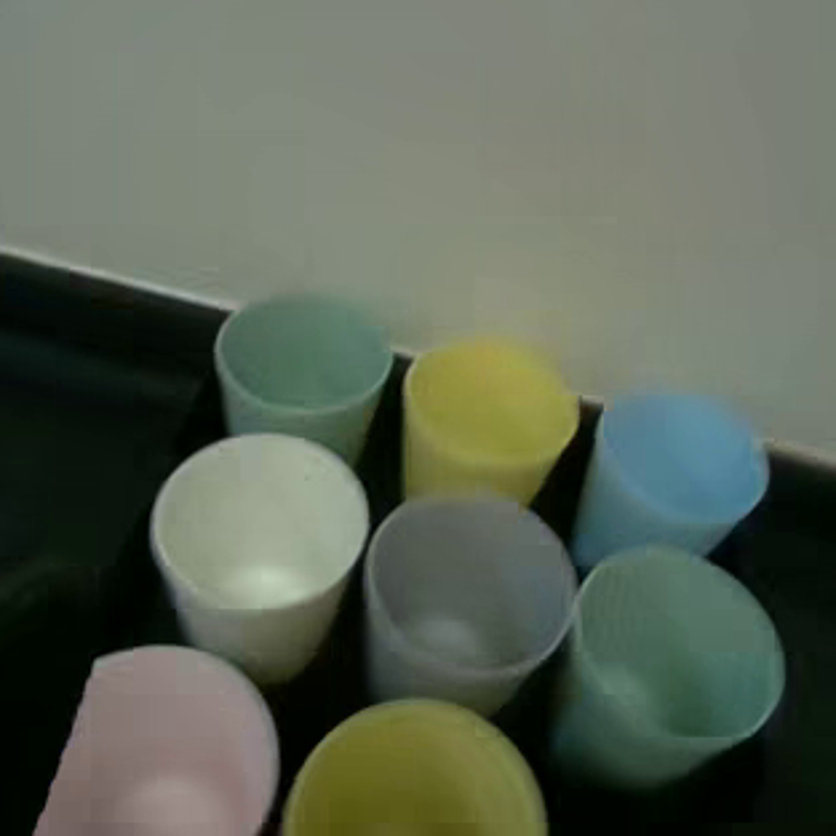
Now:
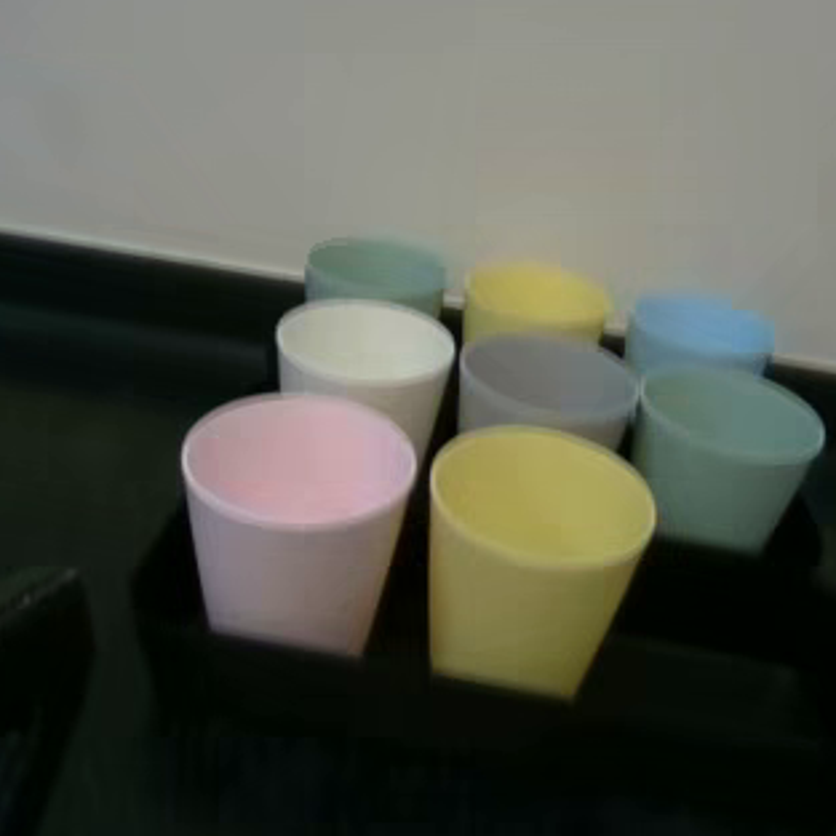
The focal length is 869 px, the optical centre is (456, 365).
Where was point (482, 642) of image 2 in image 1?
out of view
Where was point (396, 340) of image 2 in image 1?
[305, 497]
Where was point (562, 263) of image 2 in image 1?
[533, 331]
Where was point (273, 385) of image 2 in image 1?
[197, 449]
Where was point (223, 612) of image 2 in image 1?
out of view
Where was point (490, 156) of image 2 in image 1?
[450, 211]
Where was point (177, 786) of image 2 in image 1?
out of view
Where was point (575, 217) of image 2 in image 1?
[551, 287]
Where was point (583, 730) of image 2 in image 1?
out of view
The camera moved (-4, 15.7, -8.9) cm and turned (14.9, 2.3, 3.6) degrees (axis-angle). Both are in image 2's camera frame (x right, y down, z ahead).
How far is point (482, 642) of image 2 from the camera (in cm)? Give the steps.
In image 1: out of view, so can't triangulate
Depth: about 28.3 cm
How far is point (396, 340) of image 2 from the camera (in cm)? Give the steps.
In image 1: (305, 497)
Lens distortion: small
With the camera's turn undone = (305, 497) rotated by (-14.9, -2.3, -3.6) degrees = (272, 757)
Disparity in y = 757 - 340 = 417 px
Pixels from centre = 757 - 365 = 392 px
Depth = (focal length * move down - pixels from centre * move ahead) / disparity = (869 * 15.7 - 392 * (-8.9)) / 417 = (13643.3 - (-3488.8)) / 417 = 17132.1 / 417 = 41.1 cm
